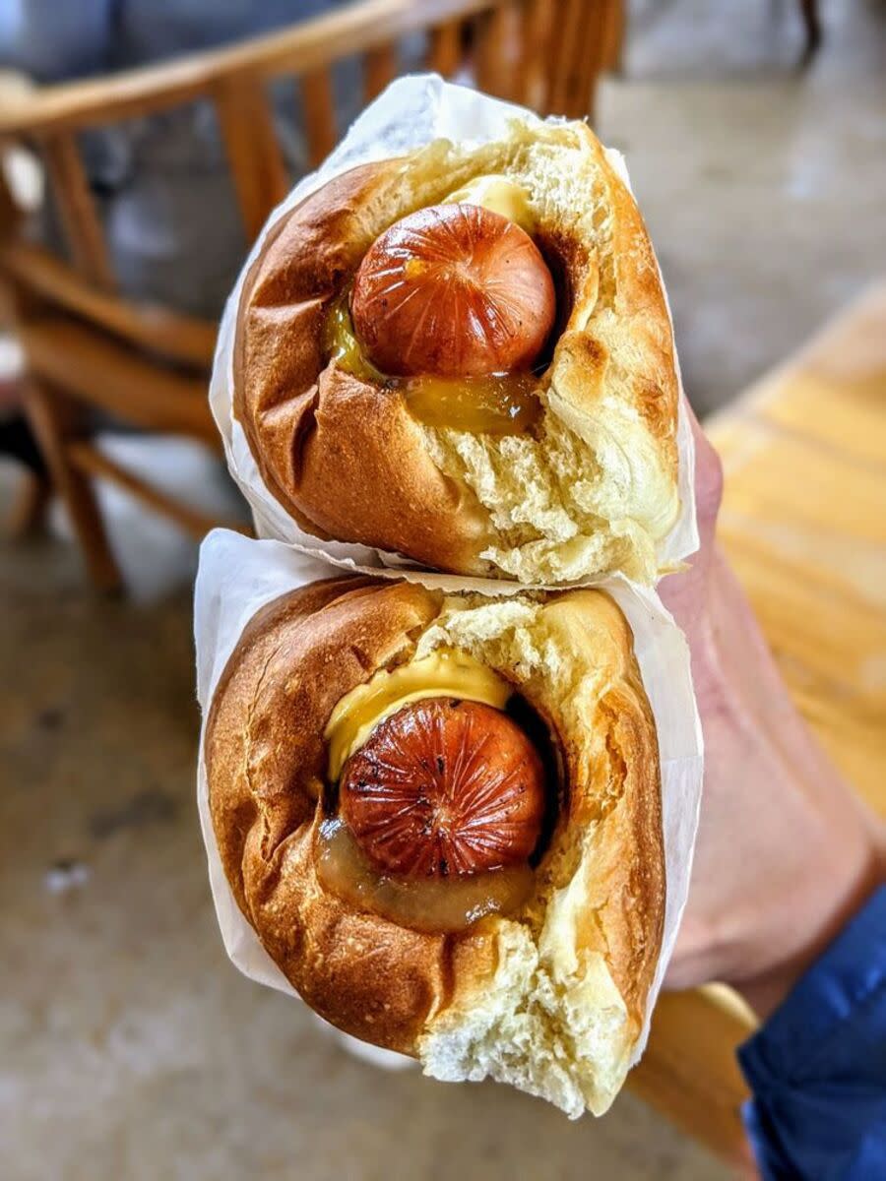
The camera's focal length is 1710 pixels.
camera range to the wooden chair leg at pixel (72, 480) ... 8.4ft
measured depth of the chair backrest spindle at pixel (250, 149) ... 6.0ft
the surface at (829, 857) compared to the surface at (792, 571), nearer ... the surface at (829, 857)
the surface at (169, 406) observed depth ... 7.1ft
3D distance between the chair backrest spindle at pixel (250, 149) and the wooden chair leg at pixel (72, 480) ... 2.8ft
